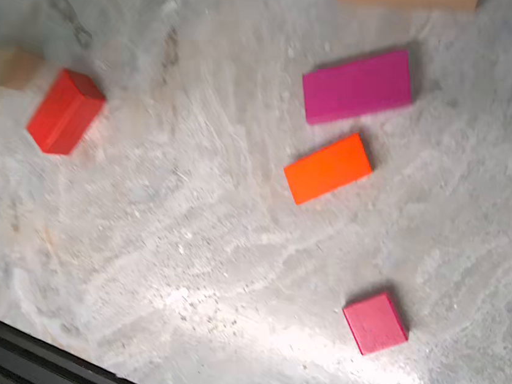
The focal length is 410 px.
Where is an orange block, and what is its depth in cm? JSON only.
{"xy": [332, 167], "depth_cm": 26.4}
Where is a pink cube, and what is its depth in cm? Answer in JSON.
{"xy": [378, 329], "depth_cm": 25.9}
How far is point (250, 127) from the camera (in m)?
0.289
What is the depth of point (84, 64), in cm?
34.1
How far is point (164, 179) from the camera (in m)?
0.320
